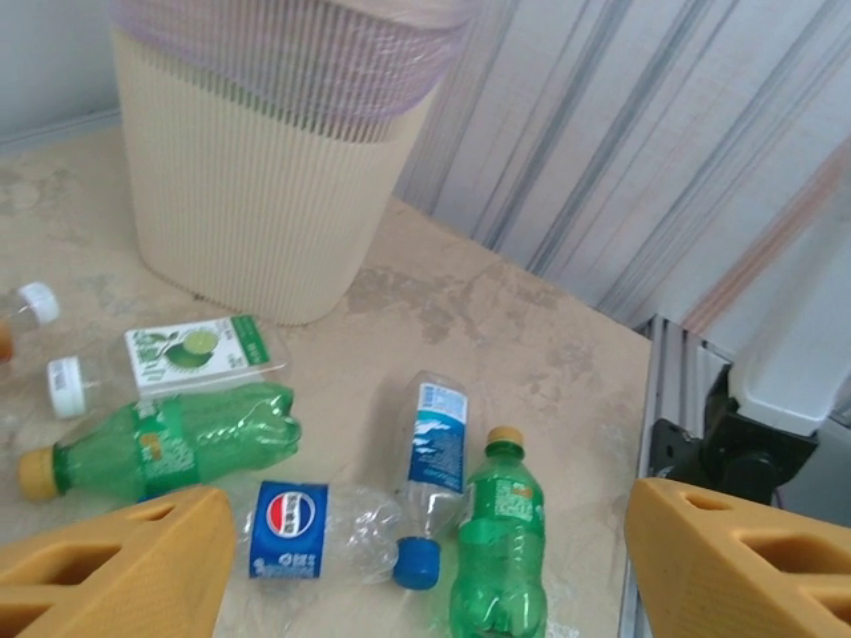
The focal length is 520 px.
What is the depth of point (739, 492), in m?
0.394
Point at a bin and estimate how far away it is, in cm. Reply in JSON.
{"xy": [254, 200], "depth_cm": 38.9}
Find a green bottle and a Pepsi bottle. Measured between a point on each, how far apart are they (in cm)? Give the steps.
Green bottle: at (499, 558), depth ≈ 33.4 cm
Pepsi bottle: at (319, 532), depth ≈ 30.0 cm
Difference in the image plane ≈ 11.4 cm
Depth difference = 33.4 - 30.0 = 3.4 cm
Total distance = sqrt(difference in the image plane^2 + depth difference^2) = sqrt(11.4^2 + 3.4^2) = 11.9 cm
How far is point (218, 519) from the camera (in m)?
0.090
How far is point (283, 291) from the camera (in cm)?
45.9
